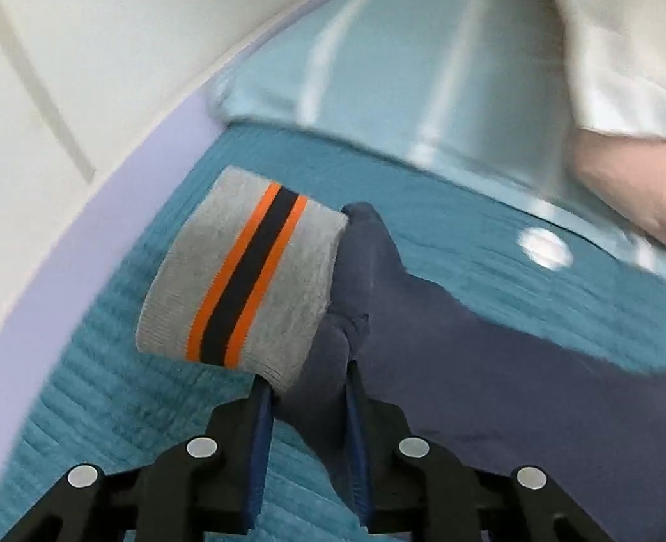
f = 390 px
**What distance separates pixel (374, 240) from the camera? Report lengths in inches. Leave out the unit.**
6.5

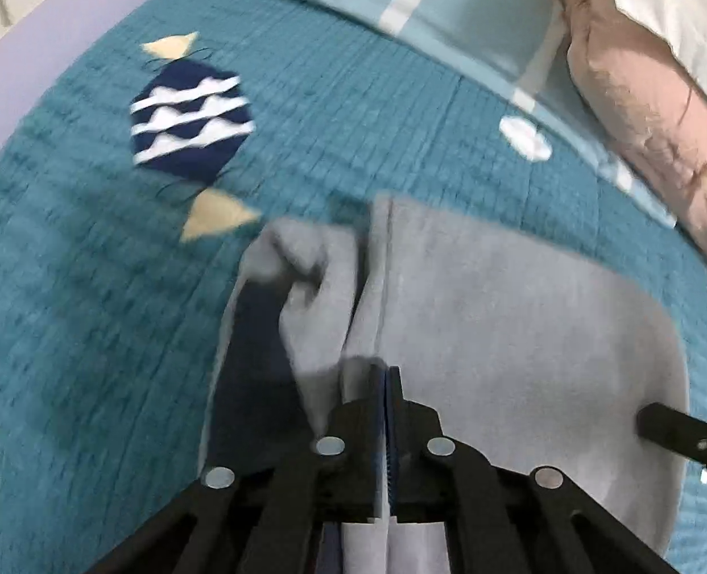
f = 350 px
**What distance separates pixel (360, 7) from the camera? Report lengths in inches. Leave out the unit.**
7.4

